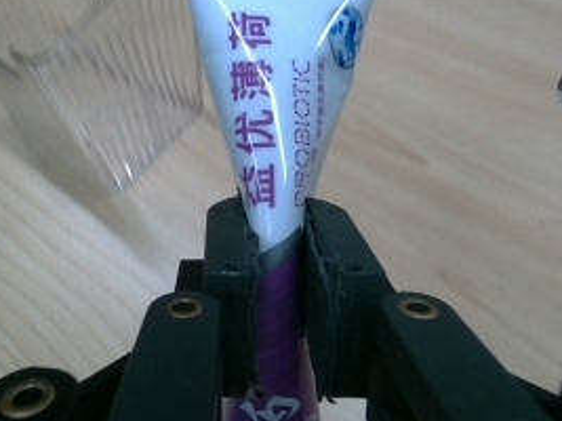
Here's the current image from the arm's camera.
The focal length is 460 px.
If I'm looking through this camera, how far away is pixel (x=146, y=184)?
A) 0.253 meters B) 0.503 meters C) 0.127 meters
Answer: A
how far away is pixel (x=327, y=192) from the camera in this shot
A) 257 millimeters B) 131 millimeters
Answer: A
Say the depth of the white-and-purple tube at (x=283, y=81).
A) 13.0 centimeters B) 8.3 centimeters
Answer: B
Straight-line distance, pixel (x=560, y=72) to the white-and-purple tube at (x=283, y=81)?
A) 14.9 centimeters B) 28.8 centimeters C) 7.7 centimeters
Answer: B
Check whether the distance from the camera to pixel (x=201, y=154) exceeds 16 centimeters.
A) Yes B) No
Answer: A
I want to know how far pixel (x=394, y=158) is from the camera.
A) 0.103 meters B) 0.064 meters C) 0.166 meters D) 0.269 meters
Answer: D
